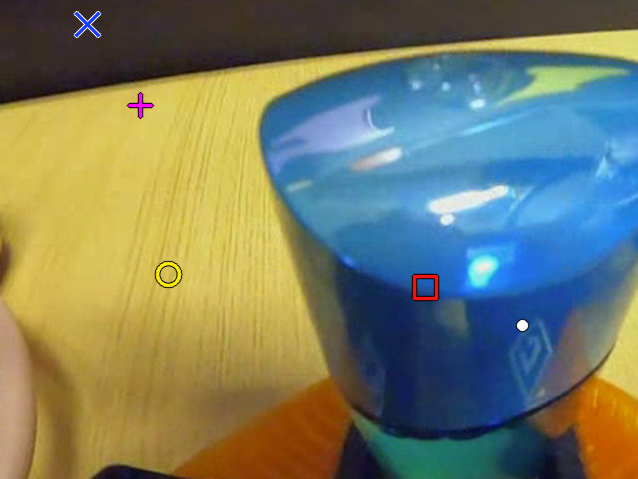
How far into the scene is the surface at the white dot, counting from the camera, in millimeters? About 53 millimetres.
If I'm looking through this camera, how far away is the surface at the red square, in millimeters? Depth: 50 millimetres.
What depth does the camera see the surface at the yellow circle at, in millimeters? The depth is 237 millimetres.
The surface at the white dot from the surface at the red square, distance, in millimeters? About 12 millimetres apart.
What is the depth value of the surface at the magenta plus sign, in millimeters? Around 364 millimetres.
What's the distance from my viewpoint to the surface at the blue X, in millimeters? The surface at the blue X sits about 335 millimetres away.
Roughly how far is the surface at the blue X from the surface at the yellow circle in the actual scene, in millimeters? It's about 232 millimetres.
